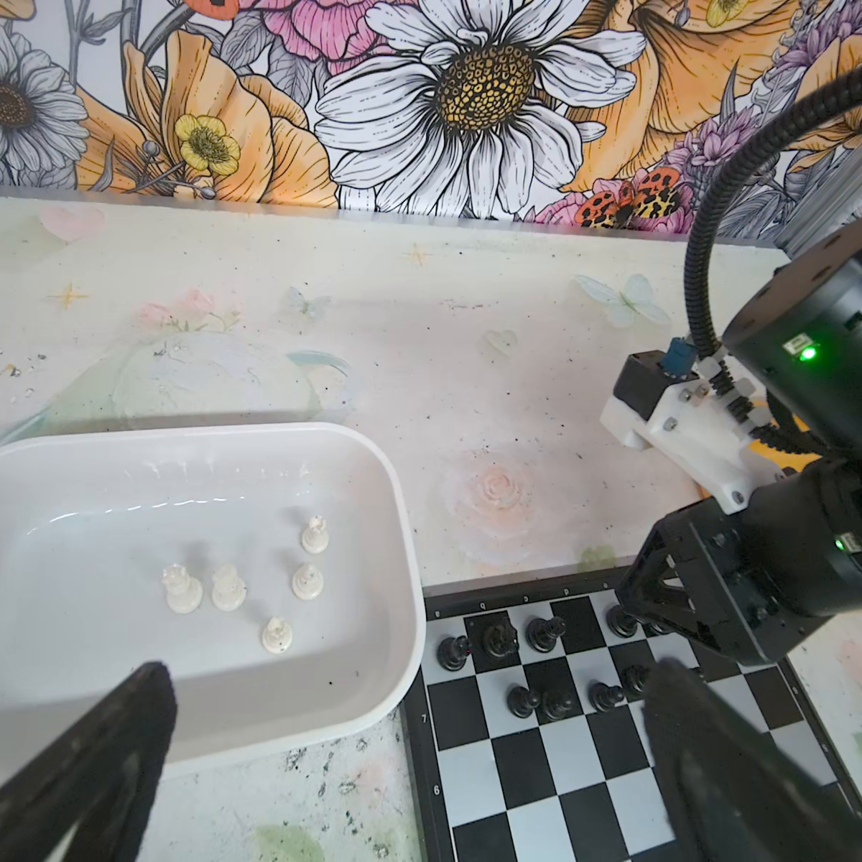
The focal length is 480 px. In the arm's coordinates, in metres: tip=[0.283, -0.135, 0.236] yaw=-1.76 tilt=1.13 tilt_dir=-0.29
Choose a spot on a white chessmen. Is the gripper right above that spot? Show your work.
White chessmen: at (182, 585)
Where the gripper would land: (325, 772)
Error right in the image ≈ -0.091 m
Error up in the image ≈ 0.080 m
Image right, in the arm's axes = (cos(yaw), sin(yaw)) = (cos(-1.76), sin(-1.76)) = (-0.188, -0.982)
Image up, in the arm's axes = (-sin(yaw), cos(yaw)) = (0.982, -0.188)
Move = error right × image right + error up × image up = -0.091 × (-0.188, -0.982) + 0.080 × (0.982, -0.188) = (0.096, 0.074) m
New position = tip + move = (0.283, -0.135) + (0.096, 0.074) = (0.379, -0.061) m
Distance to move = √(0.096² + 0.074²) = 0.121 m
Lined up (within 0.02 m)? 0.121 ≥ 0.02, so no
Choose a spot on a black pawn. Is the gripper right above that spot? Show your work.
Black pawn: at (541, 630)
Where the gripper would land: (325, 772)
Error right in the image ≈ 0.128 m
Error up in the image ≈ 0.068 m
Image right, in the arm's axes = (cos(yaw), sin(yaw)) = (cos(-1.76), sin(-1.76)) = (-0.188, -0.982)
Image up, in the arm's axes = (-sin(yaw), cos(yaw)) = (0.982, -0.188)
Move = error right × image right + error up × image up = 0.128 × (-0.188, -0.982) + 0.068 × (0.982, -0.188) = (0.043, -0.138) m
New position = tip + move = (0.283, -0.135) + (0.043, -0.138) = (0.326, -0.273) m
Distance to move = √(0.043² + (-0.138)²) = 0.145 m
Lined up (within 0.02 m)? 0.145 ≥ 0.02, so no
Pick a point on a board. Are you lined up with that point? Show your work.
Board: at (532, 788)
Where the gripper would land: (325, 772)
Error right in the image ≈ 0.113 m
Error up in the image ≈ -0.008 m
Image right, in the arm's axes = (cos(yaw), sin(yaw)) = (cos(-1.76), sin(-1.76)) = (-0.188, -0.982)
Image up, in the arm's axes = (-sin(yaw), cos(yaw)) = (0.982, -0.188)
Move = error right × image right + error up × image up = 0.113 × (-0.188, -0.982) + (-0.008) × (0.982, -0.188) = (-0.029, -0.109) m
New position = tip + move = (0.283, -0.135) + (-0.029, -0.109) = (0.254, -0.244) m
Distance to move = √((-0.029)² + (-0.109)²) = 0.113 m
Lined up (within 0.02 m)? 0.113 ≥ 0.02, so no
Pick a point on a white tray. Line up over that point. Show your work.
White tray: at (24, 612)
Where the gripper would land: (325, 772)
Error right in the image ≈ -0.178 m
Error up in the image ≈ 0.071 m
Image right, in the arm's axes = (cos(yaw), sin(yaw)) = (cos(-1.76), sin(-1.76)) = (-0.188, -0.982)
Image up, in the arm's axes = (-sin(yaw), cos(yaw)) = (0.982, -0.188)
Move = error right × image right + error up × image up = -0.178 × (-0.188, -0.982) + 0.071 × (0.982, -0.188) = (0.103, 0.161) m
New position = tip + move = (0.283, -0.135) + (0.103, 0.161) = (0.386, 0.026) m
Distance to move = √(0.103² + 0.161²) = 0.191 m
Lined up to begin with (within 0.02 m)? 0.191 ≥ 0.02, so no
